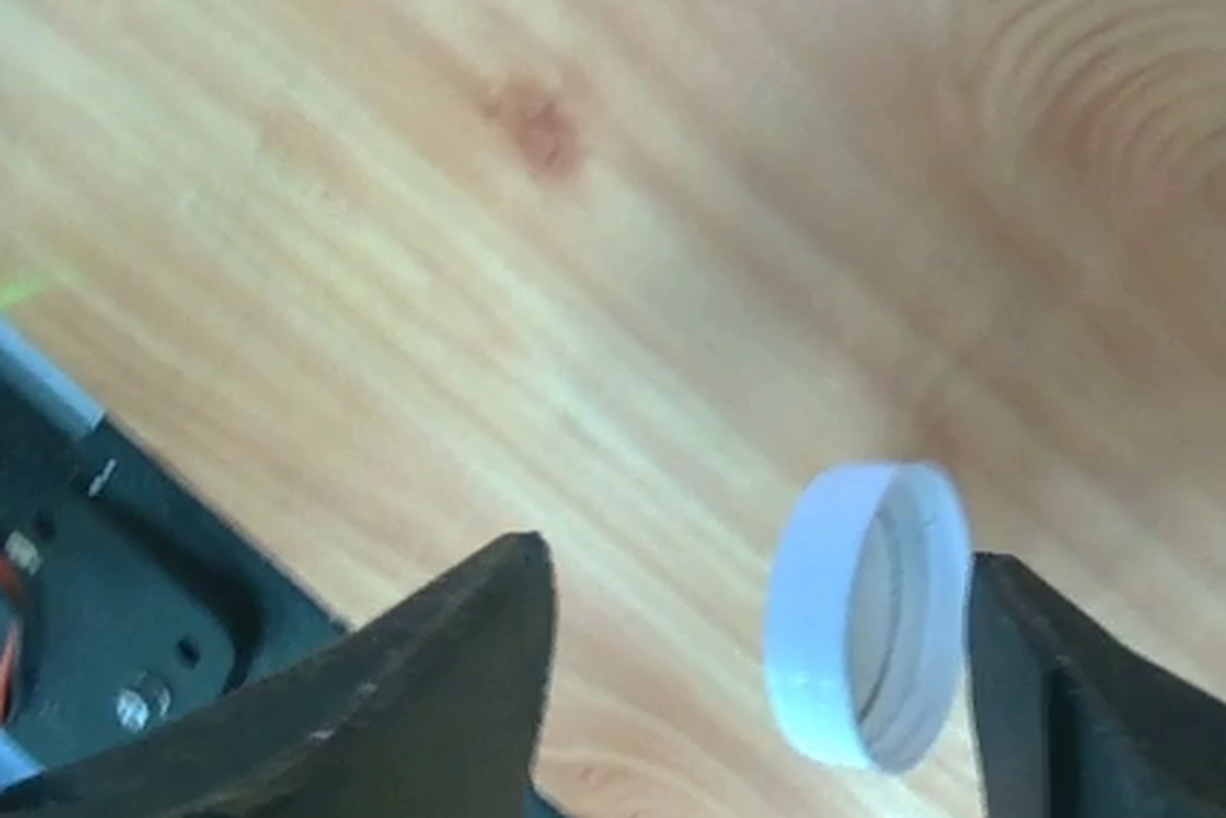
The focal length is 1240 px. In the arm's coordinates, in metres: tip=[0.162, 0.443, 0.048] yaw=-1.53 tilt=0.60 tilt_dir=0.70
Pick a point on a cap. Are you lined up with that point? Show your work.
Cap: pixel (871, 561)
Where the gripper would land, going straight down: (764, 555)
Offset right in the picture ≈ 0.014 m
Offset up in the picture ≈ 0.001 m
Picture right, in the arm's axes = (cos(yaw), sin(yaw)) = (cos(-1.53), sin(-1.53)) = (0.041, -0.999)
Picture up, in the arm's axes = (-sin(yaw), cos(yaw)) = (0.999, 0.041)
Move = offset right * picture right + offset up * picture up = 0.014 * (0.041, -0.999) + 0.001 * (0.999, 0.041) = (0.002, -0.014) m
Goal = tip + move = (0.162, 0.443) + (0.002, -0.014) = (0.164, 0.429) m
Length of the move = sqrt(0.002^2 + (-0.014)^2) = 0.014 m
Lined up (within 0.02 m)? 0.014 < 0.02, so yes
